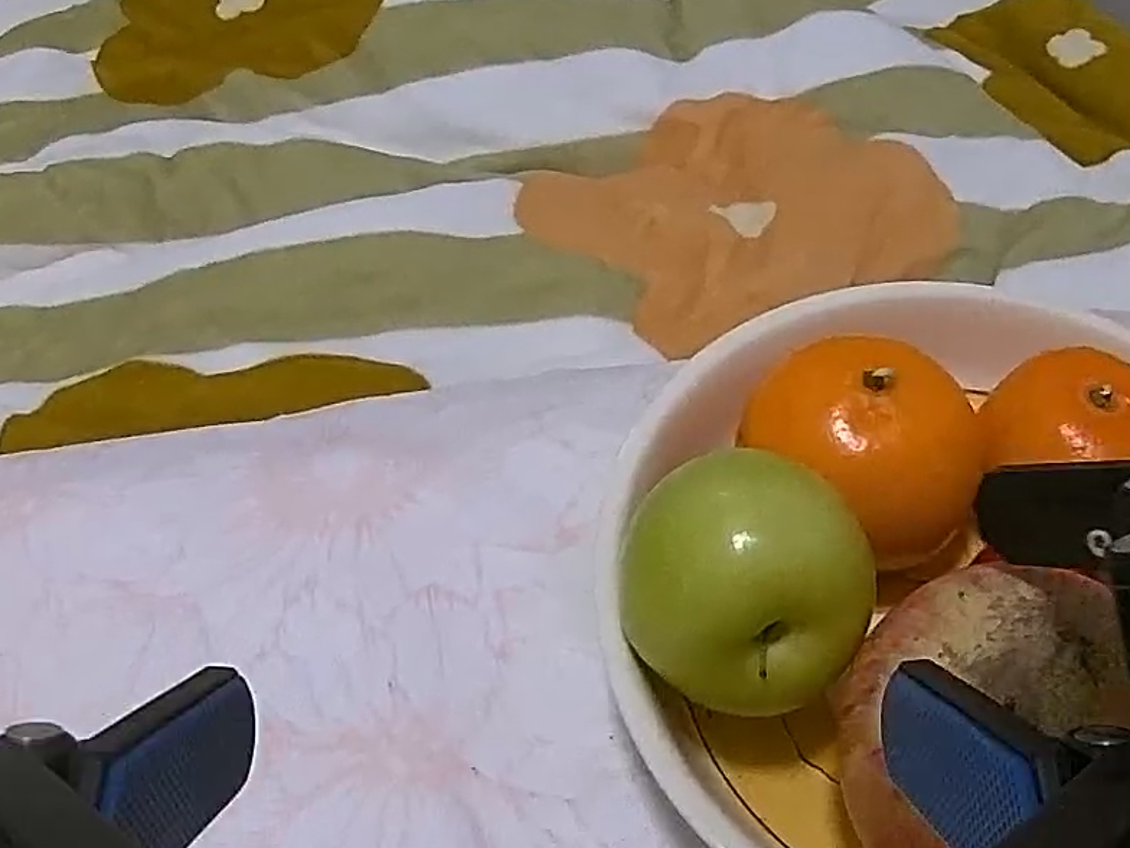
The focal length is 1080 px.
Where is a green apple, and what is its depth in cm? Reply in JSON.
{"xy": [741, 568], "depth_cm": 20.3}
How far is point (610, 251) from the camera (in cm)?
63.6
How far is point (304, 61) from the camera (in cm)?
75.6
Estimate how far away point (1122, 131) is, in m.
0.710
